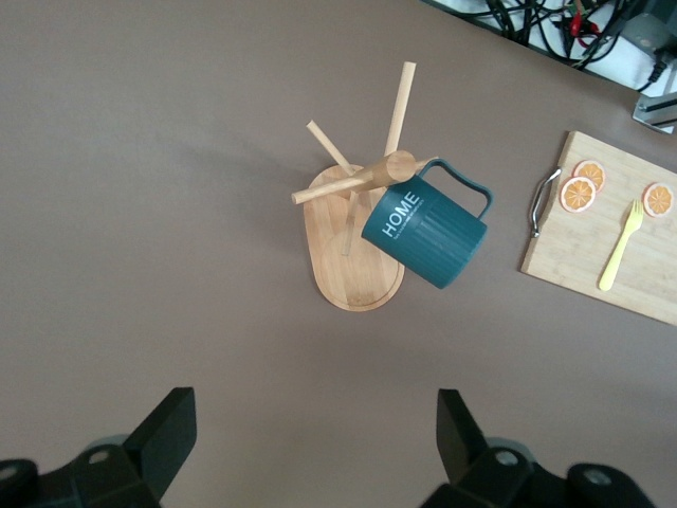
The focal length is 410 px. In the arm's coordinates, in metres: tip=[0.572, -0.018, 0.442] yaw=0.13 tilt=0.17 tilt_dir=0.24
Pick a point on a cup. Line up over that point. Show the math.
Cup: pixel (426, 231)
Going straight down, the gripper lands at: (283, 280)
Offset right in the picture ~ 0.121 m
Offset up in the picture ~ 0.071 m
Picture right, in the arm's axes = (cos(yaw), sin(yaw)) = (cos(0.13), sin(0.13)) = (0.992, 0.130)
Picture up, in the arm's axes = (-sin(yaw), cos(yaw)) = (-0.130, 0.992)
Move = offset right * picture right + offset up * picture up = 0.121 * (0.992, 0.130) + 0.071 * (-0.130, 0.992) = (0.111, 0.086) m
Target = tip + move = (0.572, -0.018) + (0.111, 0.086) = (0.683, 0.068) m
Length of the move = sqrt(0.111**2 + 0.086**2) = 0.140 m
Lined up before moving (within 0.02 m)? 0.140 >= 0.02, so no
